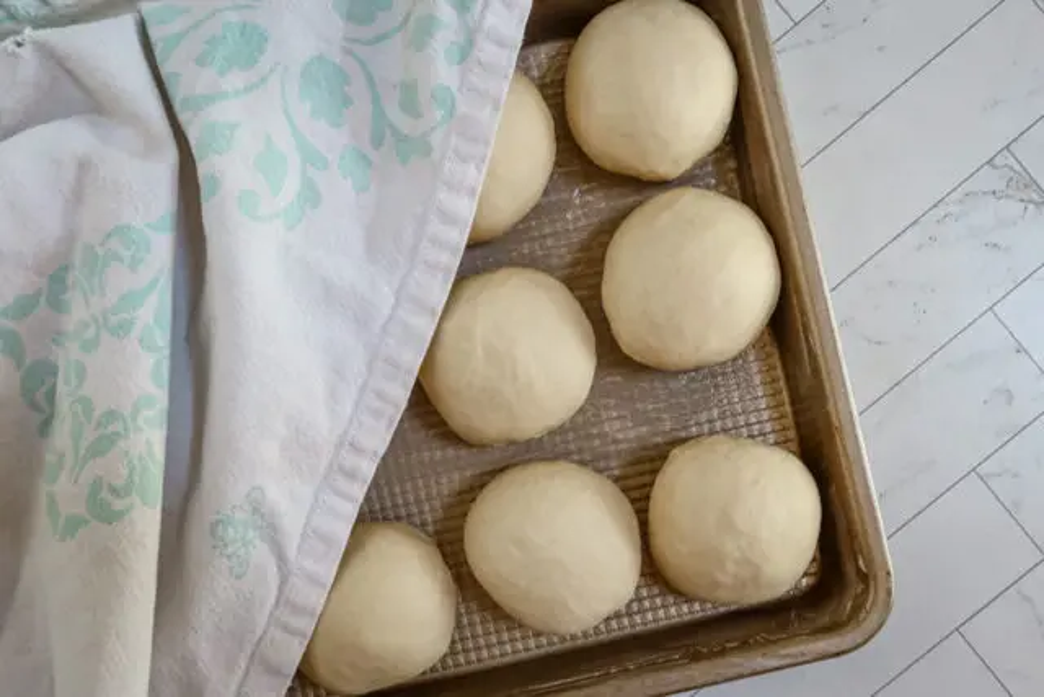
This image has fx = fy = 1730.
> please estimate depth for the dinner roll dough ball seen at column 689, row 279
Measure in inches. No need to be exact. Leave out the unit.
27
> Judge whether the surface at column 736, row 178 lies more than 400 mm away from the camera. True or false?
true
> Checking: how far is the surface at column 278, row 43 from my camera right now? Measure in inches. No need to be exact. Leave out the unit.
26
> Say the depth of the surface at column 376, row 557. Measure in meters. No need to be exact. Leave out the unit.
0.69
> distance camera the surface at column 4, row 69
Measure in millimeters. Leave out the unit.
665
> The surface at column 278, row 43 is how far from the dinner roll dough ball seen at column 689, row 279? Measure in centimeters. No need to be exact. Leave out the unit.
19
